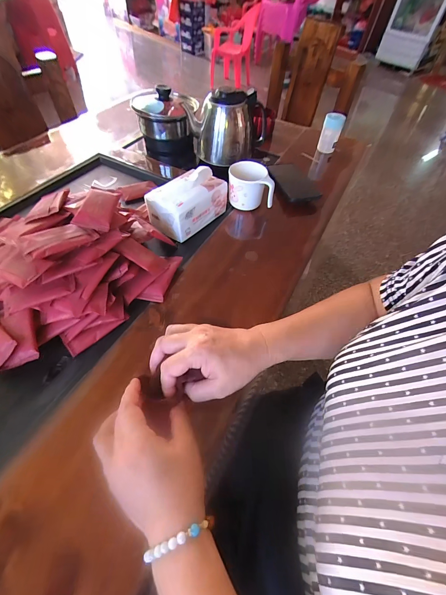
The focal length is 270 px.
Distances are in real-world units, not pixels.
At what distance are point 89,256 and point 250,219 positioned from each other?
32.6cm

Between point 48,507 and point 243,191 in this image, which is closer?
point 48,507

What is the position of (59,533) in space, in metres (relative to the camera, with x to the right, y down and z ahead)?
(-0.157, 0.227, 0.256)

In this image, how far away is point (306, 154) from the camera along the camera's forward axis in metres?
0.743

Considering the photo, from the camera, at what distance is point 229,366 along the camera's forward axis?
294mm

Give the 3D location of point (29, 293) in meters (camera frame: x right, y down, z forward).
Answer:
(-0.253, -0.005, 0.348)

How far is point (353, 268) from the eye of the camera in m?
1.508

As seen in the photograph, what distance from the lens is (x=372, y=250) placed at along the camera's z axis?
63.51 inches

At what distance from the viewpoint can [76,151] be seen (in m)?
1.100

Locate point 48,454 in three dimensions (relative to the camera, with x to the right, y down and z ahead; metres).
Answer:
(-0.192, 0.173, 0.293)

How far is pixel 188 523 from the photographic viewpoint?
0.733 ft

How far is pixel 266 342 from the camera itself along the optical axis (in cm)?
31.9

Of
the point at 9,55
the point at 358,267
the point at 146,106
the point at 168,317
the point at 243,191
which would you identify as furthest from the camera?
the point at 358,267

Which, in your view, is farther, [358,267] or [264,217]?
[358,267]

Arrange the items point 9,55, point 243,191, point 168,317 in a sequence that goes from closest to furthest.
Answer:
point 168,317 → point 243,191 → point 9,55

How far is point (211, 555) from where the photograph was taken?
8.65 inches

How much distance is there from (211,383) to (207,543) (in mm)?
132

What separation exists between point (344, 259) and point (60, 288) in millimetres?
1534

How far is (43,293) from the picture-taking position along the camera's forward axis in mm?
349

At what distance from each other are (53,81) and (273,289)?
1.093 metres

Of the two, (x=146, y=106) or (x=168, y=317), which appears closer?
(x=168, y=317)

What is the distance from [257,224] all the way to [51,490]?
1.688 ft

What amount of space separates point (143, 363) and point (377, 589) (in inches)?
11.39
